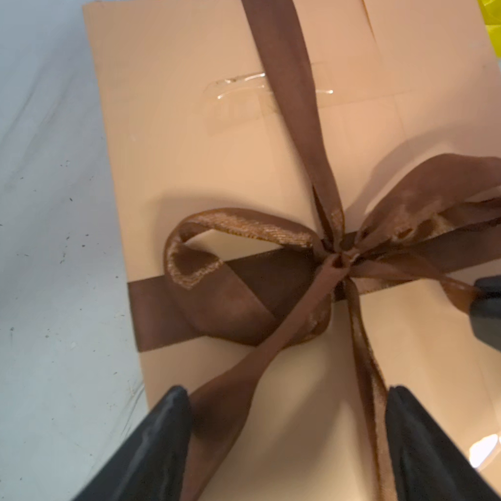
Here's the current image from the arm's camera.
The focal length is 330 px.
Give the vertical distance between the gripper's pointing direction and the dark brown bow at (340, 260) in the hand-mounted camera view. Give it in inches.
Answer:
1.1 inches up
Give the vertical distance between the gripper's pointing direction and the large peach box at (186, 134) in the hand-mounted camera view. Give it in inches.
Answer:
2.4 inches up
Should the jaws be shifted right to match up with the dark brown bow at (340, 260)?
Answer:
yes
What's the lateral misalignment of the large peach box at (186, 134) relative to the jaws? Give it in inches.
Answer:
1.5 inches left
